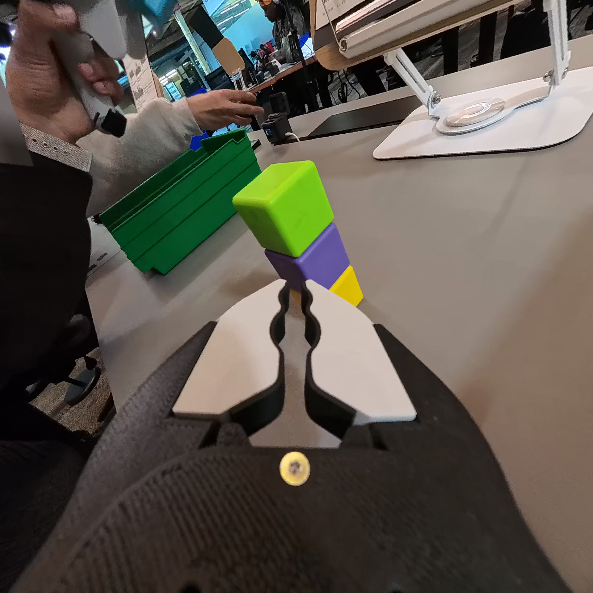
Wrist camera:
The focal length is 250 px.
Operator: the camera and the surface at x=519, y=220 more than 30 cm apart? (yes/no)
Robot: No.
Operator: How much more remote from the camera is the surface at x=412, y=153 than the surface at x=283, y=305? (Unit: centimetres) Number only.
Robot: 22.3
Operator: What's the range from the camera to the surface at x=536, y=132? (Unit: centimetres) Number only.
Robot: 26.2
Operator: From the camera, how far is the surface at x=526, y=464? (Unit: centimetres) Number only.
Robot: 12.0
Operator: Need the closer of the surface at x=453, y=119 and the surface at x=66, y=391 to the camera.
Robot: surface at x=453, y=119
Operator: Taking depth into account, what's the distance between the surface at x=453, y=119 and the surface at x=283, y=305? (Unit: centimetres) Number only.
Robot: 39.1
